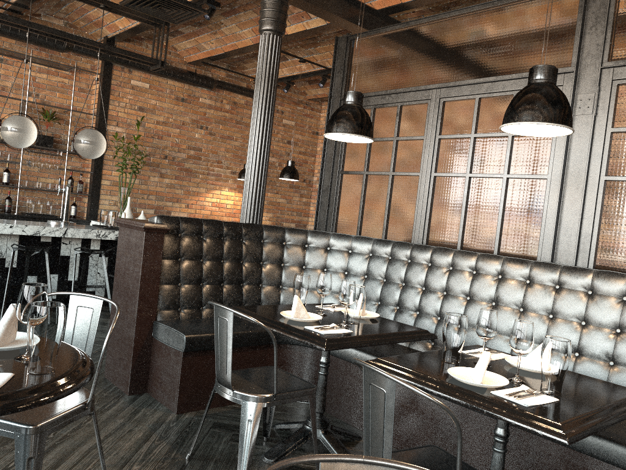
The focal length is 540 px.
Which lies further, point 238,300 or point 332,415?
point 238,300

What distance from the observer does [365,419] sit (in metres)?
1.84

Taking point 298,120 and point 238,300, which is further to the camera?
point 298,120

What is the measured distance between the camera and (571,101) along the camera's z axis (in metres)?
3.55

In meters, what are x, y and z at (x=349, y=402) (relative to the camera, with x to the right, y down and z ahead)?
(0.24, 1.10, 3.54)

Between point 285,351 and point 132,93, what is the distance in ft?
18.6

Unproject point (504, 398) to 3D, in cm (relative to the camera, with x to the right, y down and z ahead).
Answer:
(68, 58, 193)

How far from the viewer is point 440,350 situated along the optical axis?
2.56 metres

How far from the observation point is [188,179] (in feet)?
28.8

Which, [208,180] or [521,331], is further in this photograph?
[208,180]

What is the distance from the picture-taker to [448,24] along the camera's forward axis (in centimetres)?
437

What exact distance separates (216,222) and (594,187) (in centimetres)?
260

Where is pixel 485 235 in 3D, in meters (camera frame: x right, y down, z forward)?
(1.28, 0.01, 4.01)

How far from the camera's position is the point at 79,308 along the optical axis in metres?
2.47

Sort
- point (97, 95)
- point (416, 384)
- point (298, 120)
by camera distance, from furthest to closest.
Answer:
point (298, 120), point (97, 95), point (416, 384)

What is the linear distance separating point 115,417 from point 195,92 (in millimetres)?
6458

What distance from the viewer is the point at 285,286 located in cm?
432

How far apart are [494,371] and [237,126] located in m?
7.68

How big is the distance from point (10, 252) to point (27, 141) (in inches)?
45.9

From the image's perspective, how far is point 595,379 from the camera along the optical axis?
2.35 metres

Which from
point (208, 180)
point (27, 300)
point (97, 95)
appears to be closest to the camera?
point (27, 300)

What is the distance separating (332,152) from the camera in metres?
5.29

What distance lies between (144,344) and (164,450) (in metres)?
0.92
